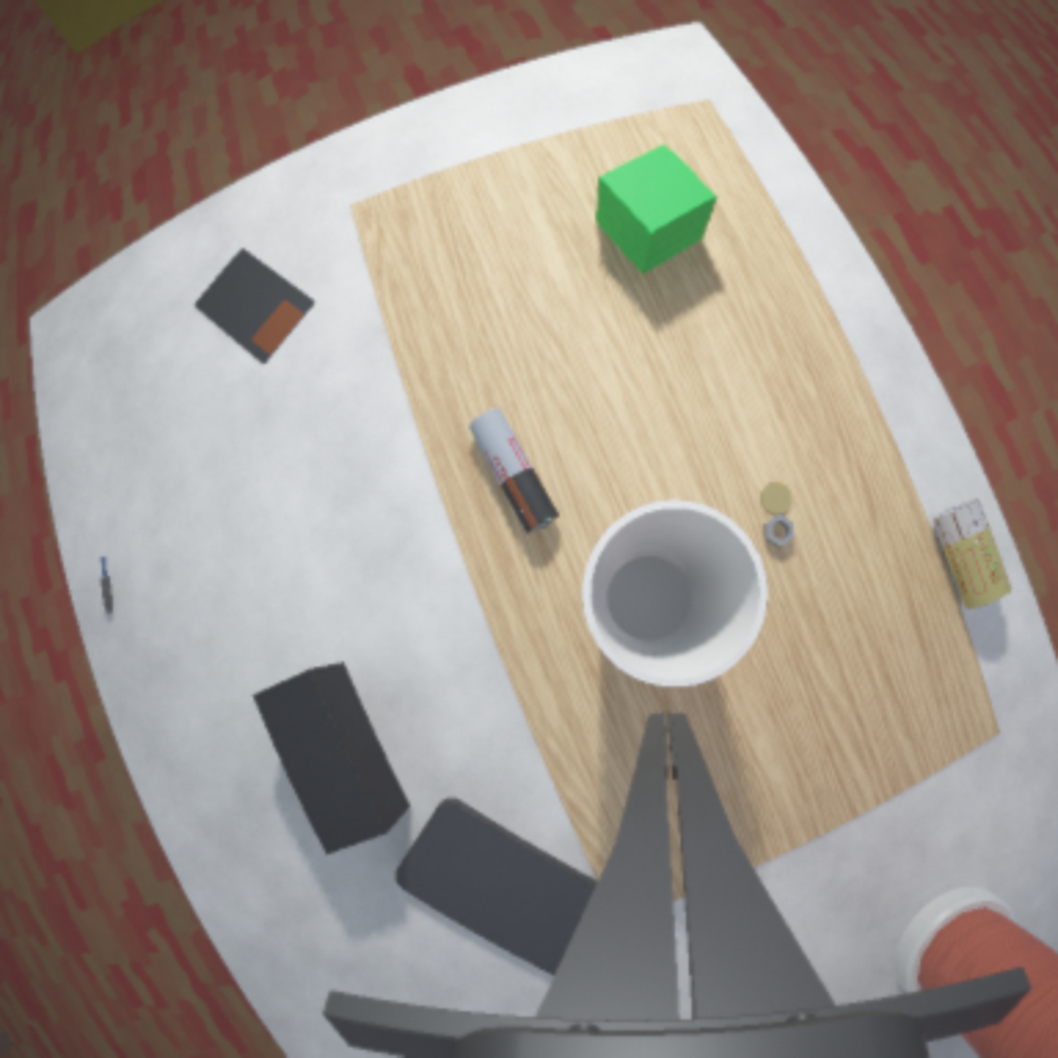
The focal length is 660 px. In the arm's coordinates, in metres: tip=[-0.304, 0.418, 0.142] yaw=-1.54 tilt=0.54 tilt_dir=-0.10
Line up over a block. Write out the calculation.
Block: pixel (654, 208)
Spot straight below the gripper: (620, 663)
Offset right in the image ~ 0.016 m
Offset up in the image ~ 0.255 m
Image right, in the arm's axes = (cos(yaw), sin(yaw)) = (cos(-1.54), sin(-1.54)) = (0.031, -1.000)
Image up, in the arm's axes = (-sin(yaw), cos(yaw)) = (1.000, 0.031)
Move = offset right * image right + offset up * image up = 0.016 * (0.031, -1.000) + 0.255 * (1.000, 0.031) = (0.255, -0.008) m
Goal = tip + move = (-0.304, 0.418) + (0.255, -0.008) = (-0.049, 0.410) m
Length of the move = sqrt(0.255**2 + (-0.008)**2) = 0.255 m
Lined up before the move (within 0.02 m)? 0.255 >= 0.02, so no
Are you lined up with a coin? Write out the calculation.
Coin: pixel (775, 497)
Spot straight below the gripper: (620, 663)
Offset right in the image ~ 0.091 m
Offset up in the image ~ 0.095 m
Image right, in the arm's axes = (cos(yaw), sin(yaw)) = (cos(-1.54), sin(-1.54)) = (0.031, -1.000)
Image up, in the arm's axes = (-sin(yaw), cos(yaw)) = (1.000, 0.031)
Move = offset right * image right + offset up * image up = 0.091 * (0.031, -1.000) + 0.095 * (1.000, 0.031) = (0.098, -0.088) m
Goal = tip + move = (-0.304, 0.418) + (0.098, -0.088) = (-0.206, 0.330) m
Length of the move = sqrt(0.098**2 + (-0.088)**2) = 0.132 m
Lined up (within 0.02 m)? 0.132 >= 0.02, so no
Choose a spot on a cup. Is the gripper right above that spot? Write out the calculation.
Cup: pixel (673, 593)
Spot straight below the gripper: (620, 663)
Offset right in the image ~ 0.029 m
Offset up in the image ~ 0.039 m
Image right, in the arm's axes = (cos(yaw), sin(yaw)) = (cos(-1.54), sin(-1.54)) = (0.031, -1.000)
Image up, in the arm's axes = (-sin(yaw), cos(yaw)) = (1.000, 0.031)
Move = offset right * image right + offset up * image up = 0.029 * (0.031, -1.000) + 0.039 * (1.000, 0.031) = (0.040, -0.028) m
Goal = tip + move = (-0.304, 0.418) + (0.040, -0.028) = (-0.264, 0.390) m
Length of the move = sqrt(0.040**2 + (-0.028)**2) = 0.049 m
Lined up (within 0.02 m)? 0.049 >= 0.02, so no
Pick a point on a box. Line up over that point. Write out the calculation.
Box: pixel (332, 756)
Spot straight below the gripper: (620, 663)
Offset right in the image ~ -0.150 m
Offset up in the image ~ -0.047 m
Image right, in the arm's axes = (cos(yaw), sin(yaw)) = (cos(-1.54), sin(-1.54)) = (0.031, -1.000)
Image up, in the arm's axes = (-sin(yaw), cos(yaw)) = (1.000, 0.031)
Move = offset right * image right + offset up * image up = -0.150 * (0.031, -1.000) + (-0.047) * (1.000, 0.031) = (-0.052, 0.149) m
Goal = tip + move = (-0.304, 0.418) + (-0.052, 0.149) = (-0.356, 0.567) m
Length of the move = sqrt((-0.052)**2 + 0.149**2) = 0.158 m
Lined up before the move (within 0.02 m)? 0.158 >= 0.02, so no
